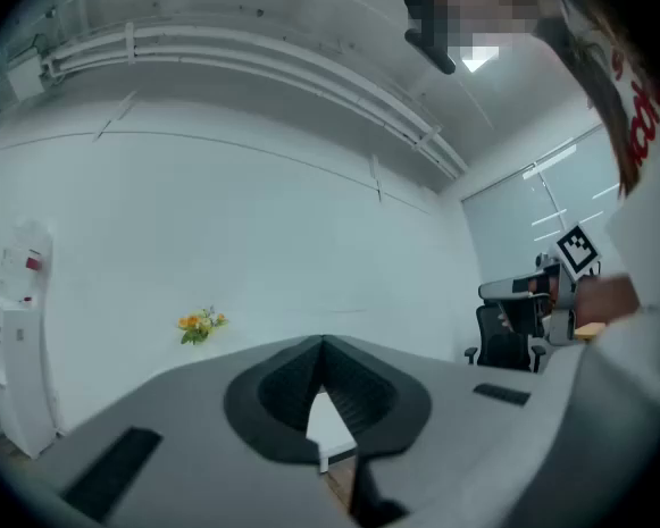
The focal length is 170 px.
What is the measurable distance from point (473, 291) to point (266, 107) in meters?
2.374

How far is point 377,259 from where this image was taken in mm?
1044

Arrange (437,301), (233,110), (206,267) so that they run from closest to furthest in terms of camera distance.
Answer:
(206,267), (233,110), (437,301)

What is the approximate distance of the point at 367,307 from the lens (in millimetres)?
929

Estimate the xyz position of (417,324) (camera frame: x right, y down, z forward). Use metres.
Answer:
(0.622, 0.431, 1.132)

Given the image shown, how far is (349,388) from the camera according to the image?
0.081 metres

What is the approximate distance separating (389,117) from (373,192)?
0.613 meters

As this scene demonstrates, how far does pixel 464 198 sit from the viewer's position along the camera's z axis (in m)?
1.570

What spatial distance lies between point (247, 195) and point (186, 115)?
68.1cm

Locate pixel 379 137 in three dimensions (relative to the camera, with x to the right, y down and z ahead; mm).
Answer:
(519, -1258, 1449)

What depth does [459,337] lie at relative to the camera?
146.1 centimetres

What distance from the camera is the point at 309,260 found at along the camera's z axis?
0.810 metres

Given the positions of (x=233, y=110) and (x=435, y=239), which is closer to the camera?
(x=233, y=110)

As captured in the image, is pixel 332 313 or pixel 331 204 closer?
pixel 332 313

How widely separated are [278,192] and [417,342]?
1.303m

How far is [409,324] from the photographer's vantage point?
1085 mm

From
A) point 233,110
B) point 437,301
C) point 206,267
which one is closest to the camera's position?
point 206,267

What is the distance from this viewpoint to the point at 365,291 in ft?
3.095

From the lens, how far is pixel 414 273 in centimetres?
121.4

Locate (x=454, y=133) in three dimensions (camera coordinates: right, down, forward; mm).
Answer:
(1324, -1328, 1290)

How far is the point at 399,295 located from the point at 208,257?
3.545 feet

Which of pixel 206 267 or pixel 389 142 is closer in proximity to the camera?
pixel 206 267

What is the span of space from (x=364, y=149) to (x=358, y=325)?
1.355 meters
